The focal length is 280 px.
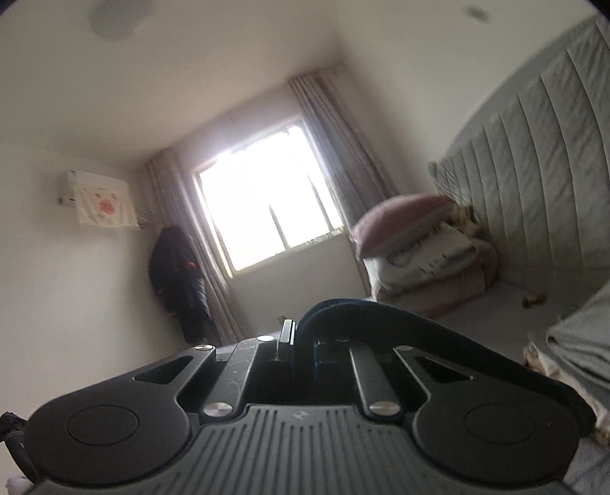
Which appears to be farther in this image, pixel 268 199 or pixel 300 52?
pixel 268 199

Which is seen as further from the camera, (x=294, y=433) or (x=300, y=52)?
(x=300, y=52)

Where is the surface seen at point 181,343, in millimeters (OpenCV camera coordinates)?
(-1207, 869, 2592)

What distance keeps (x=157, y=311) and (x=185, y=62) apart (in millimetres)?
2243

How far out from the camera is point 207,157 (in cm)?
281.6

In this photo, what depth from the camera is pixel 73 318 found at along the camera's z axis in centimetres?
151.4

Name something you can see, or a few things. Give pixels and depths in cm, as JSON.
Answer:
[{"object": "grey padded headboard", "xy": [534, 171], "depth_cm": 58.2}]

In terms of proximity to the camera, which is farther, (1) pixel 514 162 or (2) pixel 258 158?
(2) pixel 258 158

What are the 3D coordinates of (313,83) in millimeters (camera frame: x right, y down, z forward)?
(123, -1751, 2470)

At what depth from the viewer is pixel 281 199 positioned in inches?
112.77

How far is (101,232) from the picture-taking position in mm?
2065

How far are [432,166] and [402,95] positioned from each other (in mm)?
528

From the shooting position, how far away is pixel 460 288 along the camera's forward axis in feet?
3.050

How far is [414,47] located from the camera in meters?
1.046

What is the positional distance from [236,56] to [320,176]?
4.757ft

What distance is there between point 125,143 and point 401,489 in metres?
3.054

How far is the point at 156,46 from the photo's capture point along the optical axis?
1353 mm

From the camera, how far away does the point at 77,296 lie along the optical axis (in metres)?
1.622
